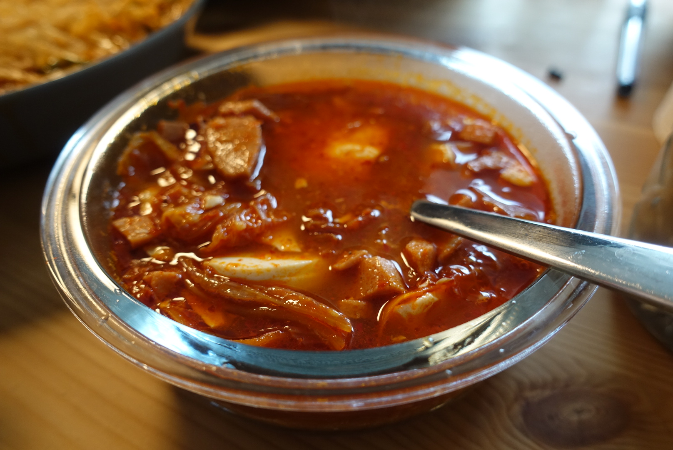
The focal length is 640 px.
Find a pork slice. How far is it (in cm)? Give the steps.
Position in the image: (234, 145)
Edge pixels: (229, 117), (241, 177)
Span in pixels = √((241 - 229)² + (177 - 117)²) = 61 px
Actual span ≈ 2.2 cm
Depth = focal length · actual span / span in pixels = 640 · 2.2 / 61 = 23.1 cm
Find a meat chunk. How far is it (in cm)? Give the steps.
Position in the image: (245, 223)
Edge pixels: (201, 248), (276, 204)
Span in pixels = √((276 - 201)² + (248 - 204)²) = 87 px
Actual span ≈ 2.7 cm
Depth = focal length · actual span / span in pixels = 640 · 2.7 / 87 = 19.9 cm
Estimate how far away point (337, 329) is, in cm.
17.4
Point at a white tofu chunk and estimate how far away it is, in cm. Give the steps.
Position in the image: (264, 268)
Edge pixels: (203, 263), (313, 271)
Span in pixels = √((313 - 203)² + (271 - 263)²) = 110 px
Actual span ≈ 3.2 cm
Depth = focal length · actual span / span in pixels = 640 · 3.2 / 110 = 18.6 cm
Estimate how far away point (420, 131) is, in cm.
24.2
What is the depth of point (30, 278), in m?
0.218
